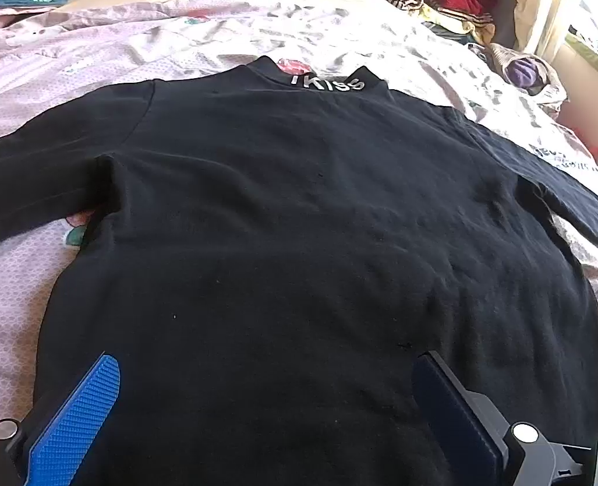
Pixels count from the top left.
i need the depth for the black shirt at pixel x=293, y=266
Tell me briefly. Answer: Close to 20.3 cm.
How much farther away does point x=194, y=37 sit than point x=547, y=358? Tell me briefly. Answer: My estimate is 25.0 cm.
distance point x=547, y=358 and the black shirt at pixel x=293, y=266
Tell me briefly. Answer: 19.9 cm or so.
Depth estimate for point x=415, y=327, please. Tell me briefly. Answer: It's roughly 19.5 cm from the lens.
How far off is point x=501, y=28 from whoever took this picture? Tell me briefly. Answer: I'd estimate 144.1 cm.
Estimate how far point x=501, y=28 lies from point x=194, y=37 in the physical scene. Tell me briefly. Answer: Looks like 180.3 cm.
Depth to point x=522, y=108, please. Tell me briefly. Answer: Maybe 55.1 cm.
